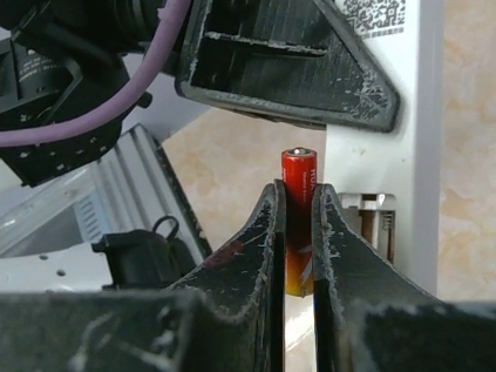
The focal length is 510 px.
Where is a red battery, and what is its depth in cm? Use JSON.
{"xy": [298, 175], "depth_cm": 14.1}
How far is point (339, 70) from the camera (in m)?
0.166
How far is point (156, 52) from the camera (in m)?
0.187
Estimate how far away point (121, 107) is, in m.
0.210
